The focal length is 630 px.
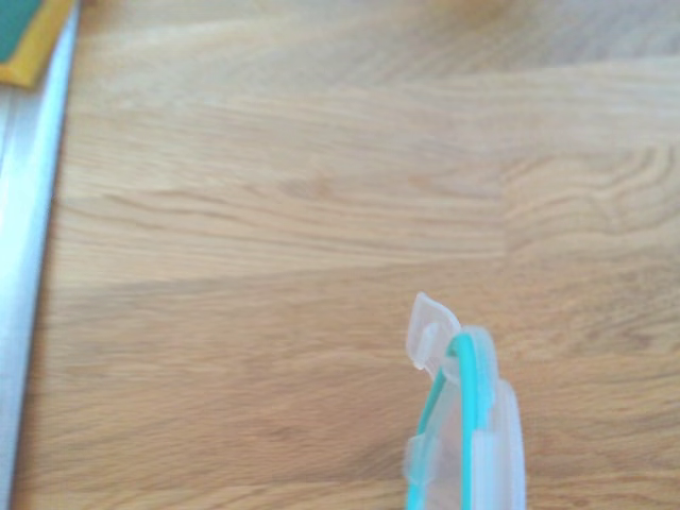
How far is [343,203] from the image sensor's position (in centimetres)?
33.4

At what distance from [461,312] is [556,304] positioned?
1.77 inches

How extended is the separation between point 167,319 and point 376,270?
0.111 m

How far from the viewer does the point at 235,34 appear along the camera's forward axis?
0.365 metres

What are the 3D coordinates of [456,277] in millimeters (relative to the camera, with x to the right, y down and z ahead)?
(53, 10, 317)

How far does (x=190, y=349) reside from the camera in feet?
1.062

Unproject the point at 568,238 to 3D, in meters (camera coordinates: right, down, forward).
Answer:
(0.109, -0.010, 0.316)

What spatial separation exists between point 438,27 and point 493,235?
0.123m

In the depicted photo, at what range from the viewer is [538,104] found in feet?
1.106

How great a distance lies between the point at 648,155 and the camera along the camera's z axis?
1.060ft

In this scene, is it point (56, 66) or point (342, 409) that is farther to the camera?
point (56, 66)

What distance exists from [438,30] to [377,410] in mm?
207

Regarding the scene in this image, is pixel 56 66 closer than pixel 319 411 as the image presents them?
No

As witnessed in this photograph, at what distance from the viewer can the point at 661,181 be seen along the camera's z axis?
319 millimetres

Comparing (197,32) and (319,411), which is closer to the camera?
(319,411)

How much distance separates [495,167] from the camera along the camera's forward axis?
331 millimetres

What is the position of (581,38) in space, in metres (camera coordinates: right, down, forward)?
(0.124, -0.118, 0.344)

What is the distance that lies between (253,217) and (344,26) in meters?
0.121

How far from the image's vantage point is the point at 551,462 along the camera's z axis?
29.0 cm

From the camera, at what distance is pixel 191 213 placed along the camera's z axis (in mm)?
342

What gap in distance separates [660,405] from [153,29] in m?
0.333
